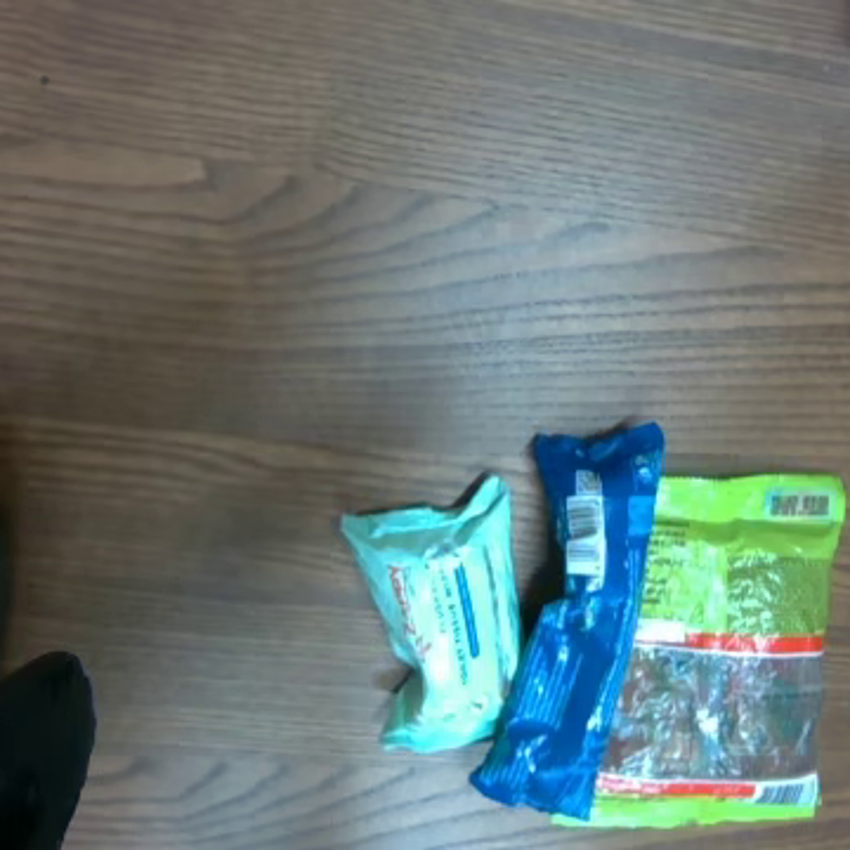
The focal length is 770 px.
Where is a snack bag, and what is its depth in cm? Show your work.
Location: (430, 553)
Endpoints: (425, 509), (468, 743)
Size in the image = √((468 - 425)² + (743 - 509)²) = 238 px
Actual size ≈ 11.4 cm
Depth = focal length × actual size / size in the image = 770 × 11.4 / 238 = 36.9 cm
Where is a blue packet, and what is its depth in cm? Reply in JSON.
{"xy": [600, 473], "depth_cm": 35.1}
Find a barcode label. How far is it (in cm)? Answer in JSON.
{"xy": [794, 506], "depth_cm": 39.1}
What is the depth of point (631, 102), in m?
0.362
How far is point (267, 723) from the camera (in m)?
0.377
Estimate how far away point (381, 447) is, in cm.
36.7
